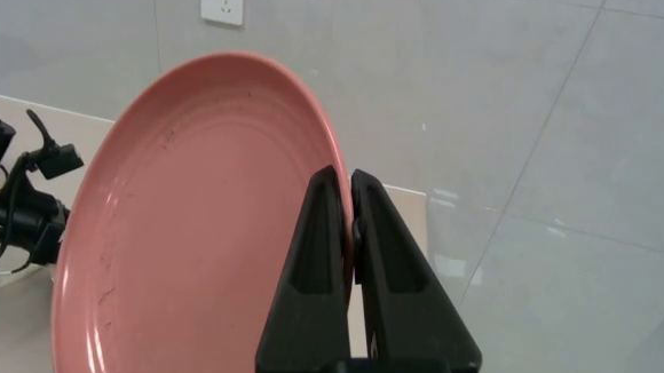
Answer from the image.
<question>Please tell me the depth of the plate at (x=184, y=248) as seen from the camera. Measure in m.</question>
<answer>The camera is 0.175 meters from the plate at (x=184, y=248).</answer>
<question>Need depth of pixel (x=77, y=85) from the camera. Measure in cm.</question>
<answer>89.8 centimeters or so.</answer>
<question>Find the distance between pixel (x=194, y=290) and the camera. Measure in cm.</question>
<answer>It's about 16.6 centimeters away.</answer>
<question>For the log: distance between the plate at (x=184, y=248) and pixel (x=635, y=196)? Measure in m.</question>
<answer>Roughly 0.843 meters.</answer>
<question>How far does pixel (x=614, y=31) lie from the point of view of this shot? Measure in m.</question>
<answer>Close to 0.587 meters.</answer>
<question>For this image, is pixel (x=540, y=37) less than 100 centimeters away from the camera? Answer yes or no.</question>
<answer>Yes.</answer>
